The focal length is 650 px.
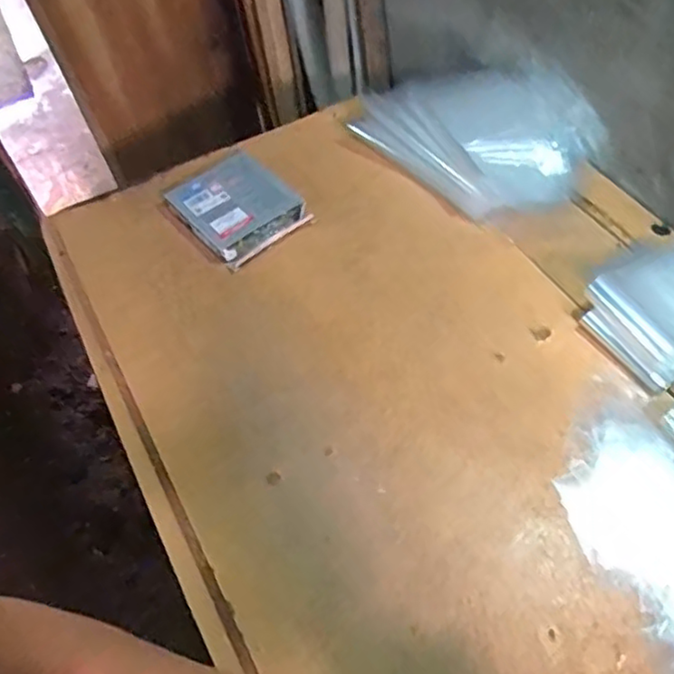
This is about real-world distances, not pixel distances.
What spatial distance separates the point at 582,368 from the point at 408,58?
0.746 meters

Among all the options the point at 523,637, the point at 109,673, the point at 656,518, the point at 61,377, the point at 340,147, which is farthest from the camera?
the point at 61,377

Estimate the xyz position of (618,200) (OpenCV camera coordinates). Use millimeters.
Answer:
(379, -184, 876)

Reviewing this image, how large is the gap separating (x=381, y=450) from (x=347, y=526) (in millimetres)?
87

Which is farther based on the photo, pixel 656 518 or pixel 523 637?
pixel 656 518

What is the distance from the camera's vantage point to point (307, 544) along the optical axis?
61.7cm

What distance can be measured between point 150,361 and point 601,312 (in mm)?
516

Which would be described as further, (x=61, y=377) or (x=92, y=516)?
(x=61, y=377)

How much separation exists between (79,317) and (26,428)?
109.3 centimetres

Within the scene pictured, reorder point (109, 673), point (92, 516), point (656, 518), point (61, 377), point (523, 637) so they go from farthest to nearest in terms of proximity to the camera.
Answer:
point (61, 377) → point (92, 516) → point (656, 518) → point (523, 637) → point (109, 673)

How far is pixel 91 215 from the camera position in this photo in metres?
0.884

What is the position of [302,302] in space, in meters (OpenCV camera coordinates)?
(-0.042, -0.042, 0.786)

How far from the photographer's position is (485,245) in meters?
0.844

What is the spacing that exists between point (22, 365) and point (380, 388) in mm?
1462

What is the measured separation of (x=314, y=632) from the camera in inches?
22.37

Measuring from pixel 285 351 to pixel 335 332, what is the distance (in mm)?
63

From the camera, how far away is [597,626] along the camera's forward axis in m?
0.573

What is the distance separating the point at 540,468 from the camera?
2.160 feet

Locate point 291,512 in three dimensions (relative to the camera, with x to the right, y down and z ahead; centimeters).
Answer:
(-4.5, 17.2, 63.6)

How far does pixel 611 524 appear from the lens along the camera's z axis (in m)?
0.627

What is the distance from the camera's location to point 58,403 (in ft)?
5.768

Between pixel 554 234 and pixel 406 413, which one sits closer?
pixel 406 413

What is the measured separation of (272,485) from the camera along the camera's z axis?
0.654m
